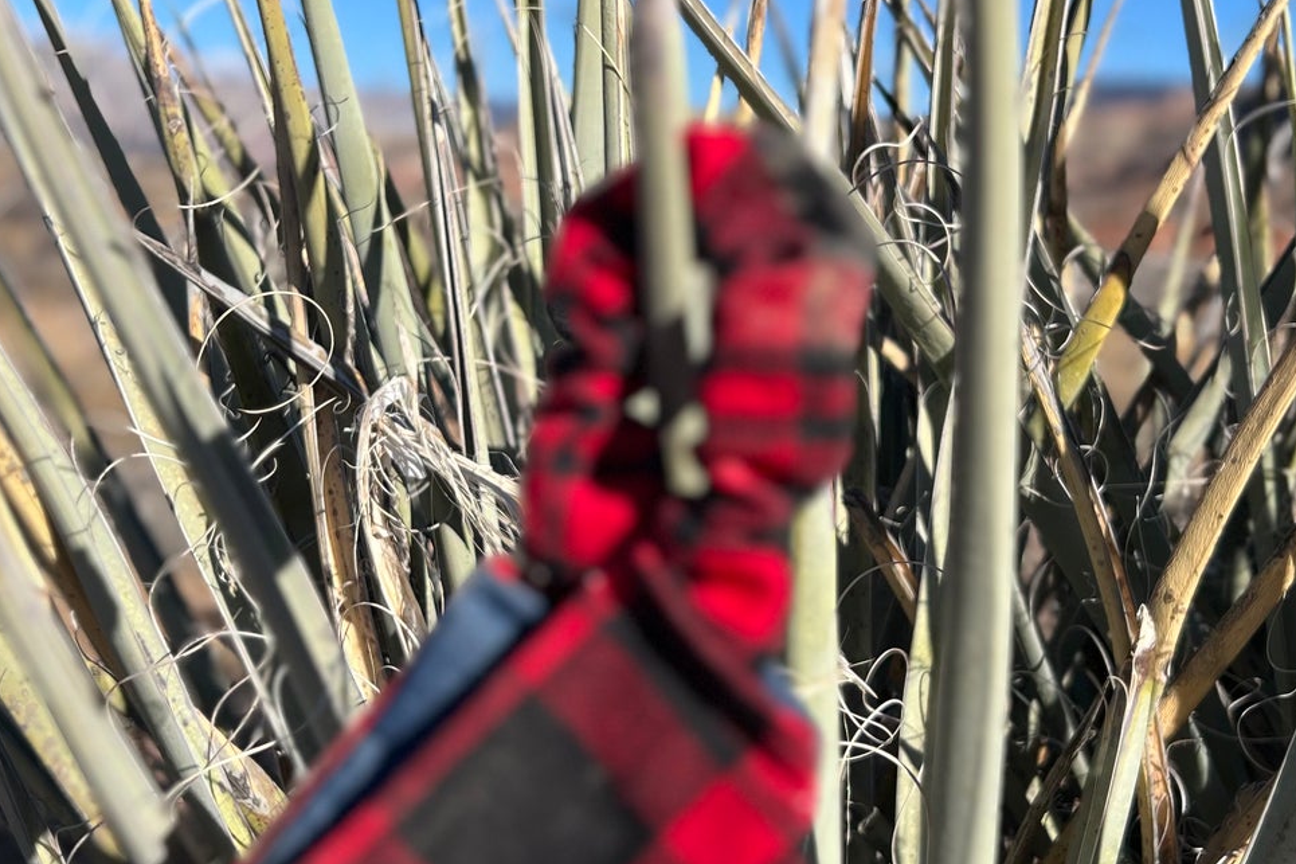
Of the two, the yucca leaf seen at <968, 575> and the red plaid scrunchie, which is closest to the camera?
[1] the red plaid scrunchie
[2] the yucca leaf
1
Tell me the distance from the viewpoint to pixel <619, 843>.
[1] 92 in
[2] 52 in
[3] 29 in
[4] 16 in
4
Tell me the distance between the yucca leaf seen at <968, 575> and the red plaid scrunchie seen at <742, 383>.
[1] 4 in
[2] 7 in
1
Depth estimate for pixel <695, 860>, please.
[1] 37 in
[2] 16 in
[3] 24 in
2
